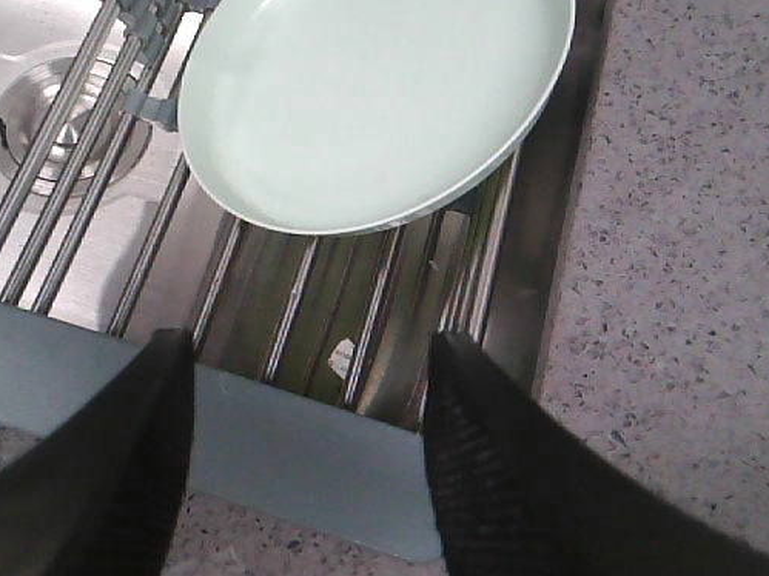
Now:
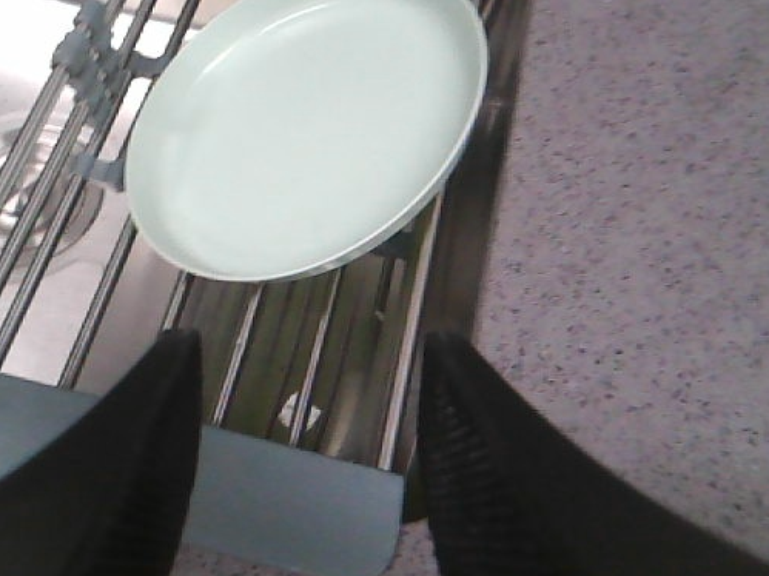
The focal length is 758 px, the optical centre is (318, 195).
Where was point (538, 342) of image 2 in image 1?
[623, 318]
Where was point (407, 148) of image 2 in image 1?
[482, 99]
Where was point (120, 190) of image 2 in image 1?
[172, 129]
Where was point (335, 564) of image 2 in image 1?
[398, 539]
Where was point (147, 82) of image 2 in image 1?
[199, 16]
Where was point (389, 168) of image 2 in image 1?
[461, 120]
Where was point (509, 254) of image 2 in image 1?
[593, 221]
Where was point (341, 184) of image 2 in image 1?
[407, 134]
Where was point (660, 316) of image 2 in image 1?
[755, 294]
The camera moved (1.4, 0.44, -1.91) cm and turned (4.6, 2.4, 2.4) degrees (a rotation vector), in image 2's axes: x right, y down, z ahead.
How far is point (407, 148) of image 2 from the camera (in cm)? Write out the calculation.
In image 1: (482, 99)
Lens distortion: small
Without the rotation = (482, 99) rotated by (-4.6, -2.4, -2.4) degrees = (445, 155)
Shift in x = 445 − 407 = 38 px
Pixels from centre = 445 − 318 = 127 px
Depth = (focal length × move right − pixels from centre × move ahead) / shift = (758 × 1.4 − 127 × (-1.91)) / 38 = (1061.2 − (-242.57)) / 38 = 1303.77 / 38 = 34.3 cm
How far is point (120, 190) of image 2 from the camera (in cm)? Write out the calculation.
In image 1: (172, 129)
Lens distortion: small
Without the rotation = (172, 129) rotated by (-4.6, -2.4, -2.4) degrees = (138, 197)
Shift in x = 138 − 120 = 18 px
Pixels from centre = 138 − 318 = -180 px
Depth = (focal length × move right − pixels from centre × move ahead) / shift = (758 × 1.4 − (-180) × (-1.91)) / 18 = (1061.2 − 343.8) / 18 = 717.4 / 18 = 39.9 cm
